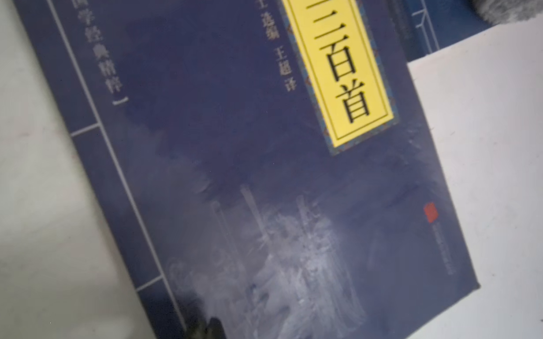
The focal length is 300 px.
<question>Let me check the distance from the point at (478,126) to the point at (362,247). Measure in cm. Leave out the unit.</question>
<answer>10.8</answer>
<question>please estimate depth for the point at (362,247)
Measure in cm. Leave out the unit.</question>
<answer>13.9</answer>
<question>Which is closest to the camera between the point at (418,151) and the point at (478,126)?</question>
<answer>point at (418,151)</answer>
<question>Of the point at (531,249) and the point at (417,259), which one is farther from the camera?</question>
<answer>point at (531,249)</answer>
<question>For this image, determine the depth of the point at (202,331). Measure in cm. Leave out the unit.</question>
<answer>8.4</answer>
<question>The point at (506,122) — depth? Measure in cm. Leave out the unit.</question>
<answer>20.9</answer>
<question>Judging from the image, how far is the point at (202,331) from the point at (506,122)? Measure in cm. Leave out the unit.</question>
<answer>21.1</answer>
